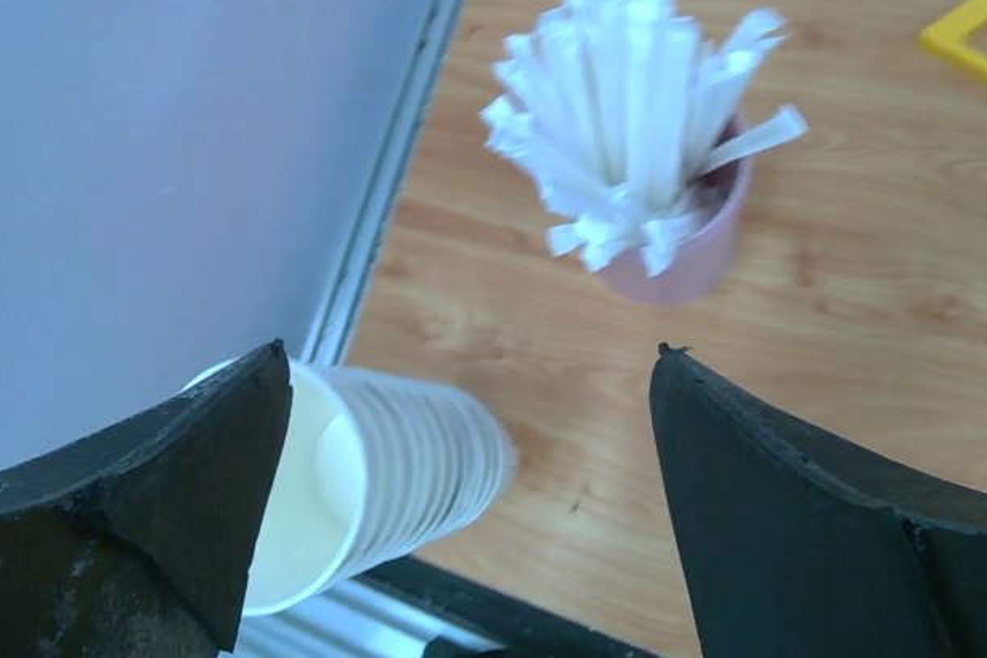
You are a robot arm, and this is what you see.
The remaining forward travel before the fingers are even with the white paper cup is three centimetres.
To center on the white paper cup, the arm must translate left.
